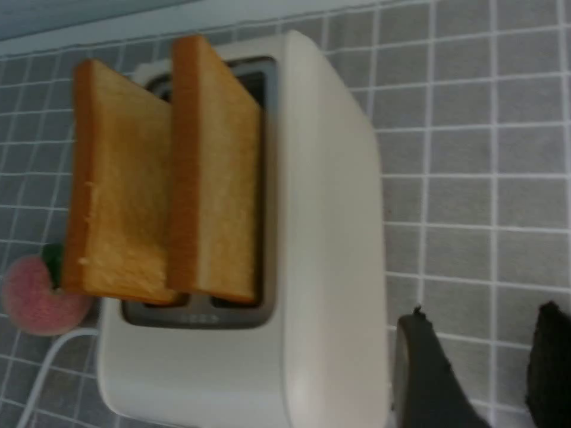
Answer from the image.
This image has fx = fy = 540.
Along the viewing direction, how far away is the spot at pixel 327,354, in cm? ~28.1 centimeters
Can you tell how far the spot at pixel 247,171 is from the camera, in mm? ~271 millimeters
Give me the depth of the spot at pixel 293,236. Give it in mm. ~267 millimeters
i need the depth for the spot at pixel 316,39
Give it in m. ~0.501 meters
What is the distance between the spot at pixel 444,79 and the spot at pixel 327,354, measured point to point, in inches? ~10.4 inches
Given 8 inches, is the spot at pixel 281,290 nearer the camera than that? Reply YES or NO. NO
